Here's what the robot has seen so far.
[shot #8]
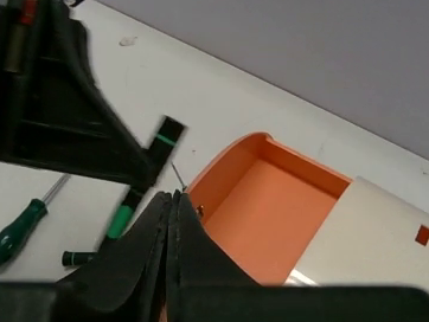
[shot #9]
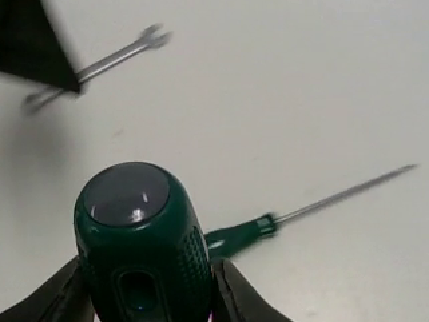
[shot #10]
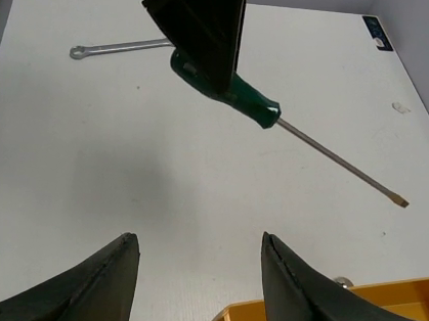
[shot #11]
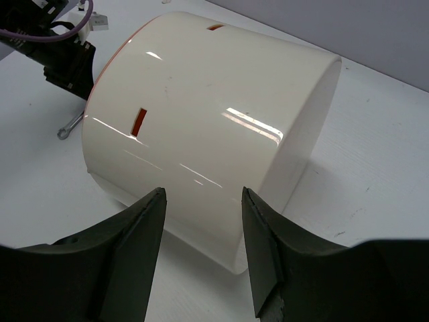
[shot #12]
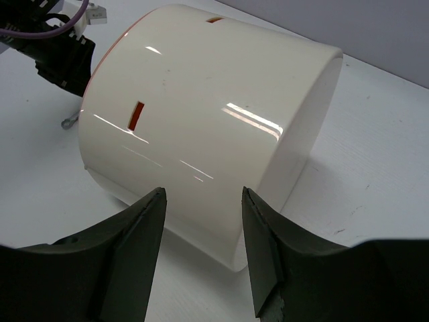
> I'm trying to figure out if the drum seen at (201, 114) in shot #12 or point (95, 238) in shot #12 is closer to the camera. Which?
Pretty sure it's point (95, 238) in shot #12.
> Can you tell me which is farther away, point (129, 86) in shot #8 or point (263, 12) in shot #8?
Point (129, 86) in shot #8.
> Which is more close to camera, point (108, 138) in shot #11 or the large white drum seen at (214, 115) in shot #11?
The large white drum seen at (214, 115) in shot #11 is closest.
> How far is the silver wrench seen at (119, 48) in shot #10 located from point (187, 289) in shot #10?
~412 mm
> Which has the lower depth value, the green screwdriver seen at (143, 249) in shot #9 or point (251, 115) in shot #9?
Closer: the green screwdriver seen at (143, 249) in shot #9
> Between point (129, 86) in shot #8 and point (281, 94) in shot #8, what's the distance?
It's about 236 mm.
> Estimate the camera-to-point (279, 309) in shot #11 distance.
Approximately 73 mm.
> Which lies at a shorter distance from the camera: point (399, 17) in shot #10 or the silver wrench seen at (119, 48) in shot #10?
The silver wrench seen at (119, 48) in shot #10 is nearer.
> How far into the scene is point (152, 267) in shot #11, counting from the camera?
120 mm, roughly.
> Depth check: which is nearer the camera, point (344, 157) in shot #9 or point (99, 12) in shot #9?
It's point (344, 157) in shot #9.
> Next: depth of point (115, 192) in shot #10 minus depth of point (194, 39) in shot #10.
It's 206 mm farther away.
